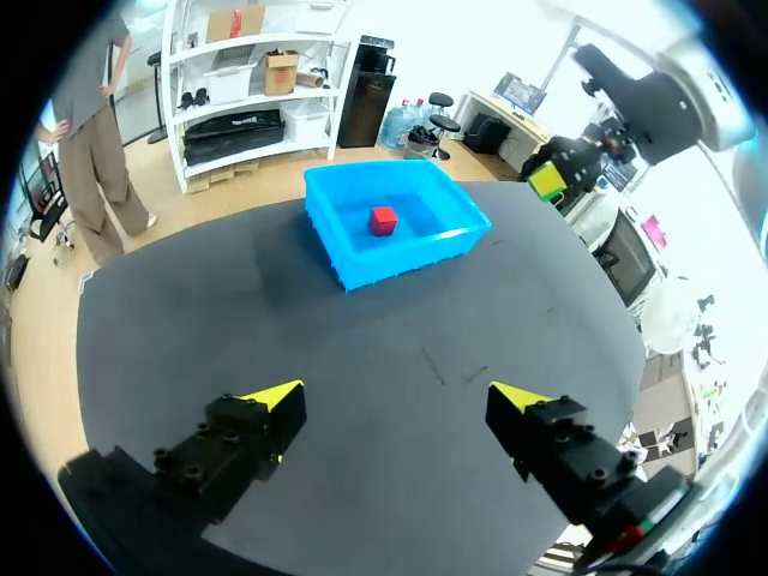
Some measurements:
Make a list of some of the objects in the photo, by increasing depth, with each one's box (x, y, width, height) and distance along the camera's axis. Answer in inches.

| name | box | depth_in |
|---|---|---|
| red cube | [370, 206, 27, 30] | 13.2 |
| blue plastic bin | [305, 160, 186, 132] | 16.4 |
| black bag | [185, 109, 99, 57] | 42.7 |
| cardboard box | [187, 173, 23, 20] | 45.6 |
| cardboard box | [210, 166, 25, 18] | 47.9 |
| white plastic storage box | [281, 100, 49, 42] | 50.2 |
| cardboard box | [234, 158, 25, 16] | 52.2 |
| black office chair | [428, 92, 33, 69] | 68.2 |
| blue water bottle | [379, 100, 35, 49] | 68.3 |
| black stool | [430, 114, 31, 47] | 69.3 |
| white desk | [451, 89, 99, 83] | 83.0 |

